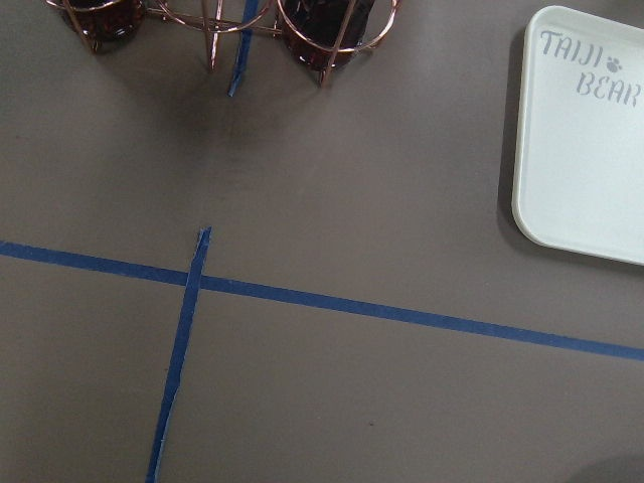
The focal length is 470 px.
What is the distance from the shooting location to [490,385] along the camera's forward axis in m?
0.364

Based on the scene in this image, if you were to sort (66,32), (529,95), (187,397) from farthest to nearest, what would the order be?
(529,95) → (66,32) → (187,397)

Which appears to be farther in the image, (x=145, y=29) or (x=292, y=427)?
(x=145, y=29)

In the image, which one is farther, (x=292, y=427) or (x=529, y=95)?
(x=529, y=95)

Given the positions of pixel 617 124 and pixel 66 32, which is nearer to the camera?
pixel 66 32

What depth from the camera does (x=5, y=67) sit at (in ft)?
1.124

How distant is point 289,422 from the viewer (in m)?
0.336

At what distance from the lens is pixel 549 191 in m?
0.396

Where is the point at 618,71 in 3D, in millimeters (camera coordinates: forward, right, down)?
(427, 271, -158)

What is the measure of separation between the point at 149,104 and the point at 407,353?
273 mm

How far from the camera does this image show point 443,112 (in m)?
0.393

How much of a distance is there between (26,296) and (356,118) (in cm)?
27.6

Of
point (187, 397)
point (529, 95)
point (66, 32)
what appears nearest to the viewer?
point (187, 397)

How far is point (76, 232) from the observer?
333mm

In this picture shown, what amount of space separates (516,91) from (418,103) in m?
0.092

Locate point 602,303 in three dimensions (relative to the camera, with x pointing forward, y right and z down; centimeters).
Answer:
(38.9, 23.3, 4.9)

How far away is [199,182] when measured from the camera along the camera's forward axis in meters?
0.352

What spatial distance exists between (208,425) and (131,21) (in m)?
0.299

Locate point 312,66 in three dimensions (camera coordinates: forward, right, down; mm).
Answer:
(375, -8, -142)

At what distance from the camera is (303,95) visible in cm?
37.6

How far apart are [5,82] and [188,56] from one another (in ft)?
0.437

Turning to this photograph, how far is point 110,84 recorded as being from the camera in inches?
13.89

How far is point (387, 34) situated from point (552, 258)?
0.233 meters
